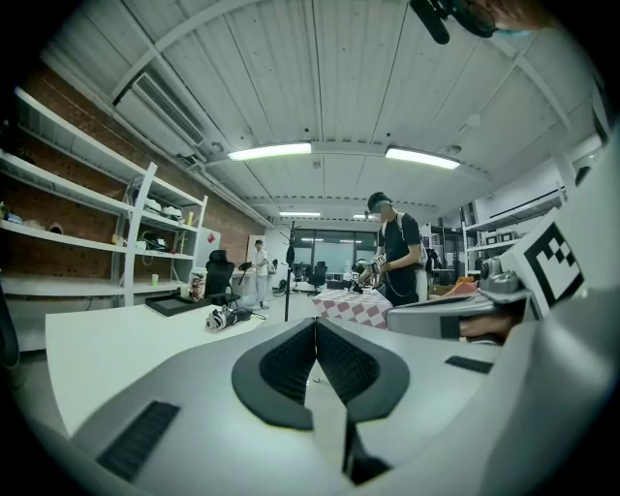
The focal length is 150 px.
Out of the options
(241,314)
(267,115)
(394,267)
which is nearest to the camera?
(241,314)

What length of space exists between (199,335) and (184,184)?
2.923 m

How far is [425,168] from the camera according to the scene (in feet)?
6.958

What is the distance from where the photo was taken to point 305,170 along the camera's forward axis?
105.74 inches

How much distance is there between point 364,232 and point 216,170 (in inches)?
187.24

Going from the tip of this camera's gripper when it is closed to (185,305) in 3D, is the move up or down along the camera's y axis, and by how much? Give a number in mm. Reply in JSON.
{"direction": "down", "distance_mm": 235}

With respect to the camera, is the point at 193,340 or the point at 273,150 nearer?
the point at 193,340

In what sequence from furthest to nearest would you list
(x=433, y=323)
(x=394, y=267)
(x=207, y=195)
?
(x=207, y=195)
(x=394, y=267)
(x=433, y=323)

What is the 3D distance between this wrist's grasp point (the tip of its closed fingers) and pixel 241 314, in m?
0.624

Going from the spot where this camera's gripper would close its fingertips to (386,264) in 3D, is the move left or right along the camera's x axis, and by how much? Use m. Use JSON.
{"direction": "right", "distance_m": 0.631}

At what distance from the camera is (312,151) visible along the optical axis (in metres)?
1.863

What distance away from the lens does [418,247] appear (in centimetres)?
106.1

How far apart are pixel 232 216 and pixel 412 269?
13.313 ft

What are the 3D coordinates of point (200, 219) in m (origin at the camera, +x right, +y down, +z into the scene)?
(-1.713, -0.411, 1.896)

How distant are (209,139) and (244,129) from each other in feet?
2.235

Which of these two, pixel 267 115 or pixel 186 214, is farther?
pixel 186 214

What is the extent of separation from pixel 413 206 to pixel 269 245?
16.019 feet

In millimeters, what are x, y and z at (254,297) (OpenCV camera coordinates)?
(-1513, 1350, 3553)

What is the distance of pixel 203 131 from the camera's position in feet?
5.120

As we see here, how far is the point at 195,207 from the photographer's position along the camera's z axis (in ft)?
6.571

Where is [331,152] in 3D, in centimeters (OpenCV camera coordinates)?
(27.4, -132.1, 184.4)

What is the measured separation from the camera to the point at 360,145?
1828 millimetres

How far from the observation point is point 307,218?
208.29 inches

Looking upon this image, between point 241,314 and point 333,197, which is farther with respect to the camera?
point 333,197

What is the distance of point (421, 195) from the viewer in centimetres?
307.4

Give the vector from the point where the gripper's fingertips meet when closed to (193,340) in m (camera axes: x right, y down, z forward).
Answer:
(-0.405, 0.262, 0.246)

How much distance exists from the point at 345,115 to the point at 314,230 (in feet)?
12.931
